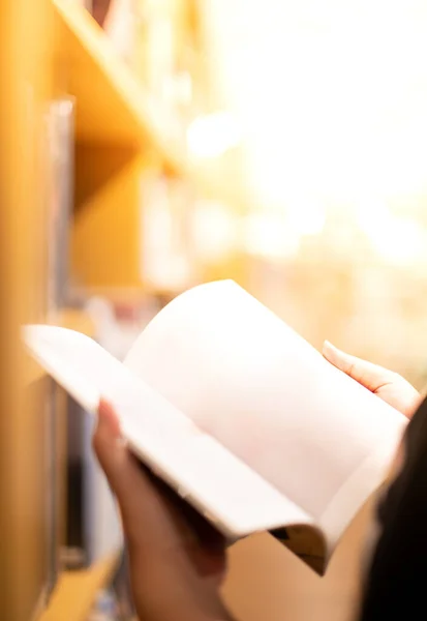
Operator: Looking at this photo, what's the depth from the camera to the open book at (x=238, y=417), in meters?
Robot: 0.729
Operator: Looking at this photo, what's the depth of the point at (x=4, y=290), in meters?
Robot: 0.811
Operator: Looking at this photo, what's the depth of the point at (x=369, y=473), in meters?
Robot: 0.717
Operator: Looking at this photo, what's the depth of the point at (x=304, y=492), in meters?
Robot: 0.718
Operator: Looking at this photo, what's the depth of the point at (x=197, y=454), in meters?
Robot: 0.703
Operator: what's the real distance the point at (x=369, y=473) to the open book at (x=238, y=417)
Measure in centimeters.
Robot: 8.8
